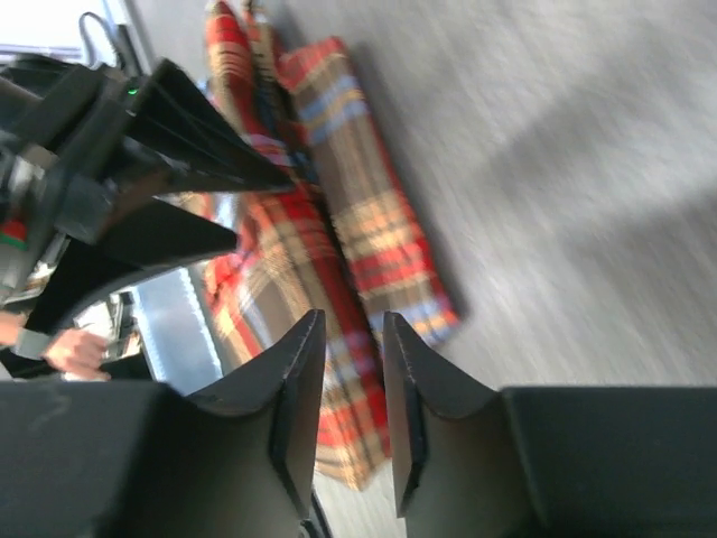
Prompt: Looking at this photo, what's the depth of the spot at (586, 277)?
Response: It's about 16.2 centimeters away.

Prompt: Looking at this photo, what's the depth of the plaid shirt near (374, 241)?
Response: It's about 21.8 centimeters away.

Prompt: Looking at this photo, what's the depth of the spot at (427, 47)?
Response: It's about 19.5 centimeters away.

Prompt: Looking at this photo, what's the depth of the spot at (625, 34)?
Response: It's about 13.6 centimeters away.

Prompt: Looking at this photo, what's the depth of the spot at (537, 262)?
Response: It's about 17.7 centimeters away.

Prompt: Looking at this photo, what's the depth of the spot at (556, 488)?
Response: It's about 3.0 centimeters away.

